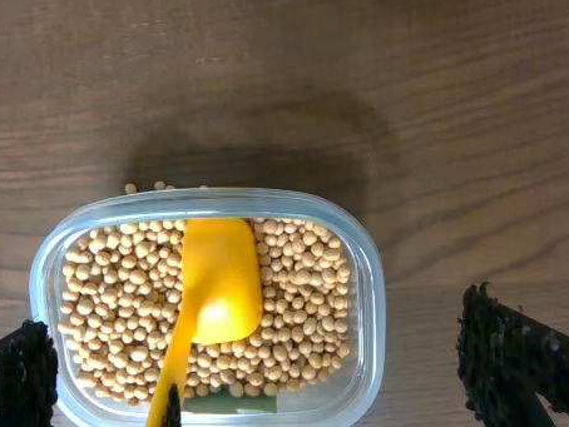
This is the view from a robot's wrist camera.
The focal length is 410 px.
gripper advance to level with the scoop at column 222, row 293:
3 in.
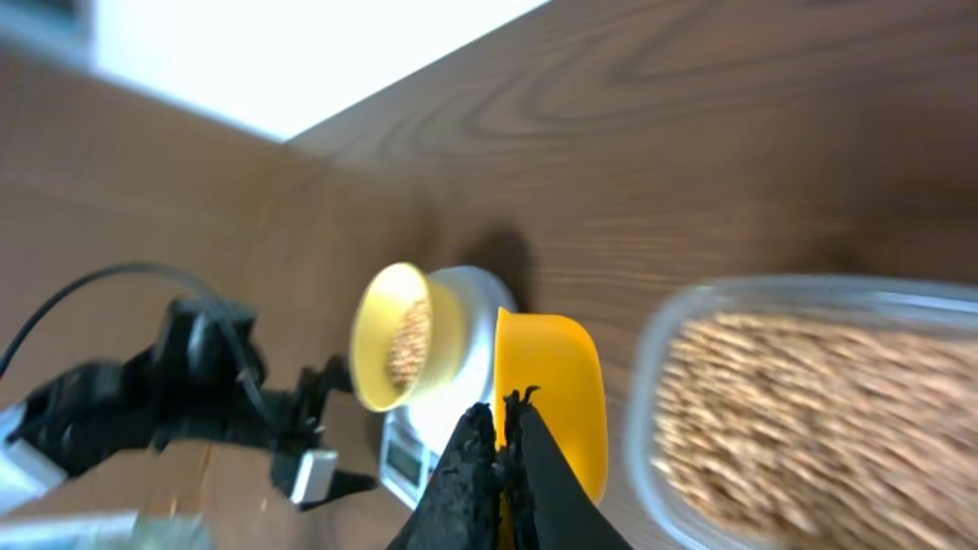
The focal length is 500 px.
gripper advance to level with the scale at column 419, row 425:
11 in.
